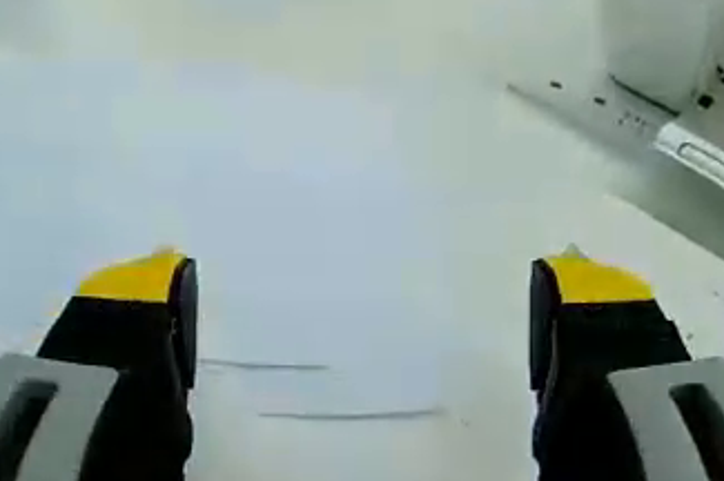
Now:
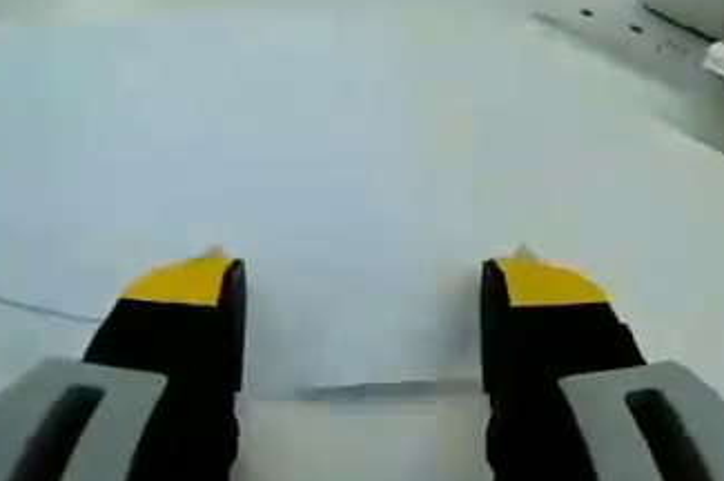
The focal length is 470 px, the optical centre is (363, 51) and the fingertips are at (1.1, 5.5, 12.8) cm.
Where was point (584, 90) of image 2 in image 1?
[544, 161]
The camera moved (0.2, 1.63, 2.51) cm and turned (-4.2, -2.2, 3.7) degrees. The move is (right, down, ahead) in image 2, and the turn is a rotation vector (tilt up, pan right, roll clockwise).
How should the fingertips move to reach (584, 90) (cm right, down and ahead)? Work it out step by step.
In image 1: (544, 161)
Lens distortion: too large to triangulate
Depth ~ 20.3 cm
Right of the camera ~ 10.4 cm
Down from the camera ~ 1.8 cm
From the fingertips = (right, down, depth) - fingertips = (10.4, 1.8, 20.3) - (1.1, 5.5, 12.8) = (9.3, -3.7, 7.5) cm
Is that point where the fingertips would close? no
